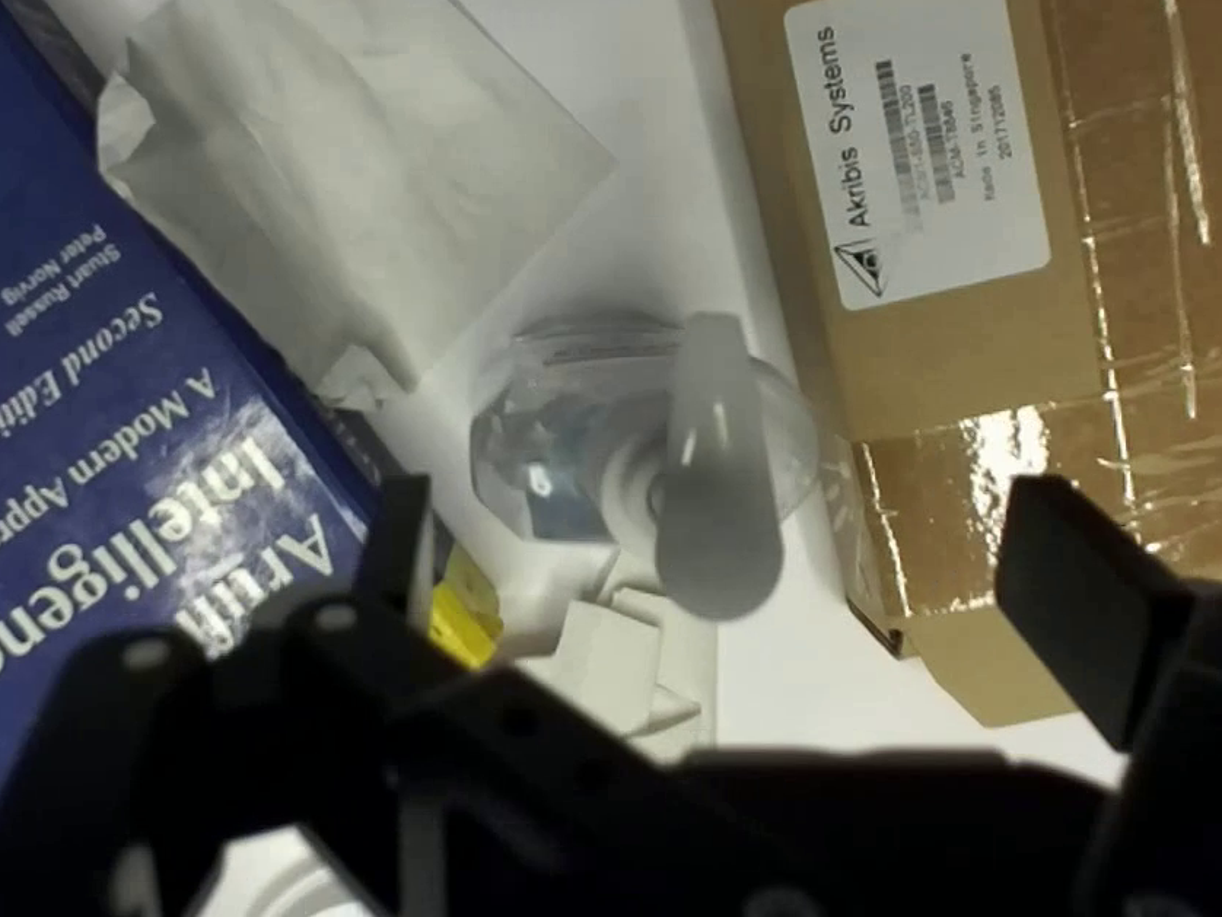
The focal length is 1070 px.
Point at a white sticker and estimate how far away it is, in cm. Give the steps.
Location: (901, 47)
Opposite edges: (812, 155), (1025, 112)
Span in pixels = √((1025 - 812)² + (155 - 112)²) = 217 px
True span ≈ 5.2 cm
Distance from the camera = focal length · true span / span in pixels = 1070 · 5.2 / 217 = 25.6 cm
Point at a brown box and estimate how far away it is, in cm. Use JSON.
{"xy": [1135, 365], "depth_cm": 27.4}
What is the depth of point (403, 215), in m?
0.311
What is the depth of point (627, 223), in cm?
31.5
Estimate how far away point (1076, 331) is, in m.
0.272
